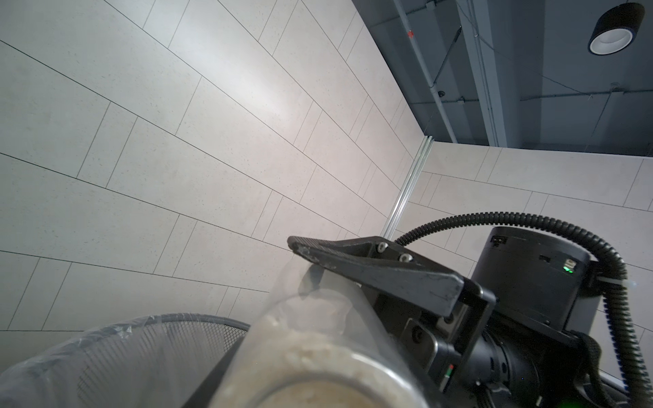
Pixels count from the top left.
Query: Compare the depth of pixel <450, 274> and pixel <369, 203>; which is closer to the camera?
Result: pixel <450, 274>
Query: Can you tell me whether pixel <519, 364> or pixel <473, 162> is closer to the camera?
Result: pixel <519, 364>
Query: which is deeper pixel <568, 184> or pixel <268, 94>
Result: pixel <568, 184>
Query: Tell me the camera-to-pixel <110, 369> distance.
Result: 179 mm
